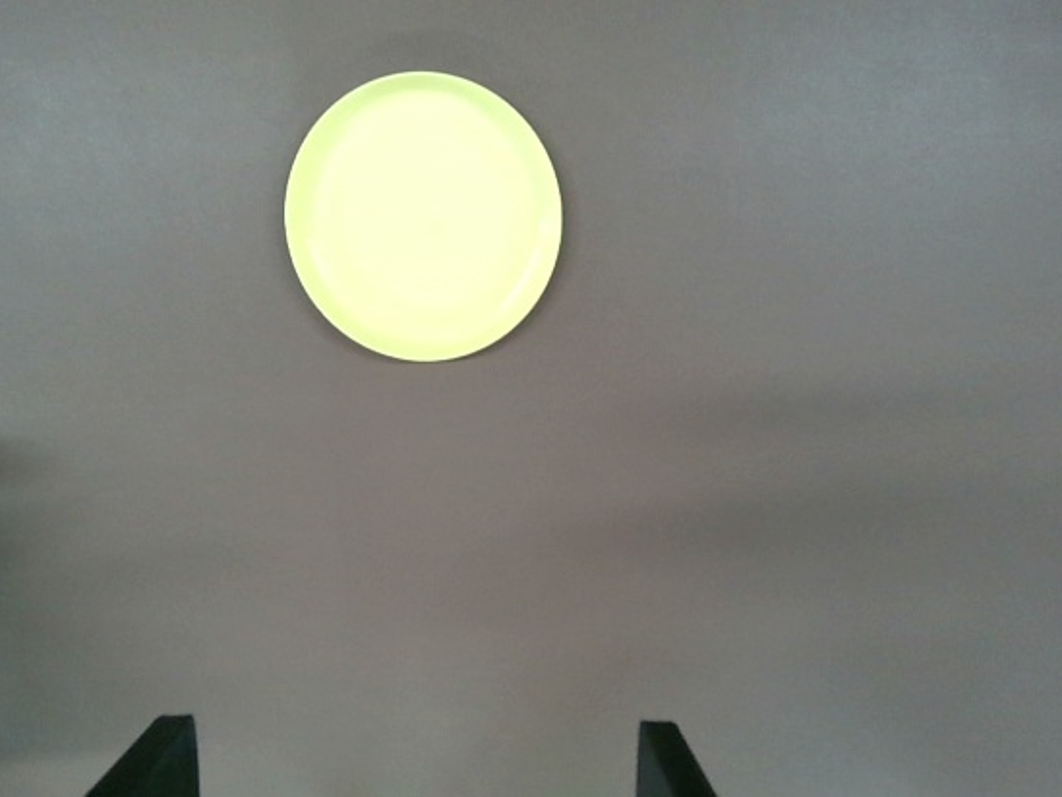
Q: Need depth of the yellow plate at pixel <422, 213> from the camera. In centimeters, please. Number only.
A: 51.0
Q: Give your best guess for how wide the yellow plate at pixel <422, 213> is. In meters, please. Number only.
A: 0.185
